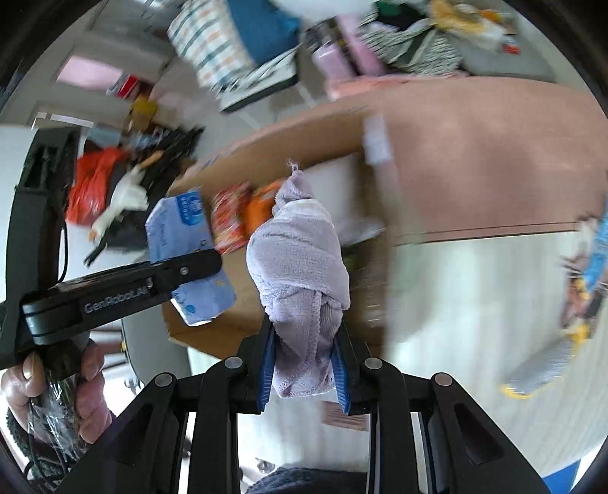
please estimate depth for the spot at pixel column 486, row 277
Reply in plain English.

The estimated depth of the spot at pixel column 486, row 277 from the camera is 207 millimetres.

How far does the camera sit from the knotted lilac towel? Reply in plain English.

In camera coordinates, the knotted lilac towel has a depth of 97 millimetres.

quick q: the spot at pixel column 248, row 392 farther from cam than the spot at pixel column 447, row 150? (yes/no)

No

